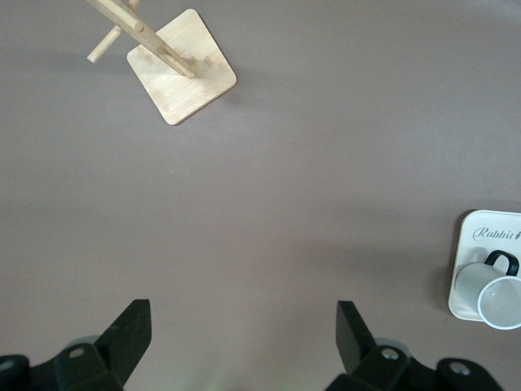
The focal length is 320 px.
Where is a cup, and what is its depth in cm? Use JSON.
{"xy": [478, 283], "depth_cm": 54.8}
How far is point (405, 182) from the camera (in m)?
0.60
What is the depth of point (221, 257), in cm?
64.7
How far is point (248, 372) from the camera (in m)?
0.67
